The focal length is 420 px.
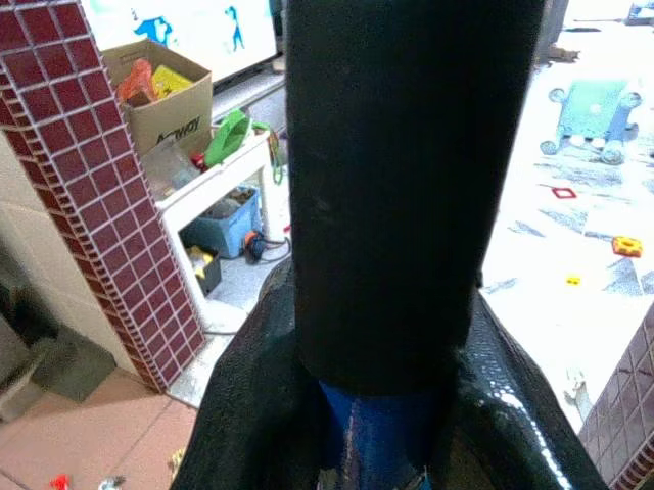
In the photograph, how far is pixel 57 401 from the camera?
962 millimetres

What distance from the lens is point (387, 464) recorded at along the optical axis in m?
0.064

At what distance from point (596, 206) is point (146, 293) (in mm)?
1341

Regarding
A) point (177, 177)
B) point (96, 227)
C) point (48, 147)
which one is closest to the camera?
point (48, 147)

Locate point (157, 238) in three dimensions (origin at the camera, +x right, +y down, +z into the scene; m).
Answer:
(-0.349, -0.005, 0.858)

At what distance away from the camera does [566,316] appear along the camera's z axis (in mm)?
998

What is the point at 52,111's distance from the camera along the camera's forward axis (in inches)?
24.61

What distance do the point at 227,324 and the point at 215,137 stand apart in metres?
0.540

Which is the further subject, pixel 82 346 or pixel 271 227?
pixel 271 227

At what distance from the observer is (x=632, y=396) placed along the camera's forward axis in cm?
53.9

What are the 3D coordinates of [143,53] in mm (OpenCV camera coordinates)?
(-511, -524, 1155)

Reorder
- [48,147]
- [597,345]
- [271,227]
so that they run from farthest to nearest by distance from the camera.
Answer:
[271,227] > [597,345] > [48,147]

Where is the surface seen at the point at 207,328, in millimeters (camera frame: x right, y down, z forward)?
(-308, 228, 1078)

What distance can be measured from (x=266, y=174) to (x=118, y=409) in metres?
0.712

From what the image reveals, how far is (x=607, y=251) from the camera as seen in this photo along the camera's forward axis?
45.30 inches

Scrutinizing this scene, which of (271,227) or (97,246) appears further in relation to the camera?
(271,227)

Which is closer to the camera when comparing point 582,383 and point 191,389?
point 582,383

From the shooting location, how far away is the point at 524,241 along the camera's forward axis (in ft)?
4.049

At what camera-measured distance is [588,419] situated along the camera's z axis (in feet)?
2.228

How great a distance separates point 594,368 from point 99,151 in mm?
1057

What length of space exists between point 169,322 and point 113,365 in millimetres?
229

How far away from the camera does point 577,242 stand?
3.930 ft

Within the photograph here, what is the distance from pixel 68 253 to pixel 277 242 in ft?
2.128
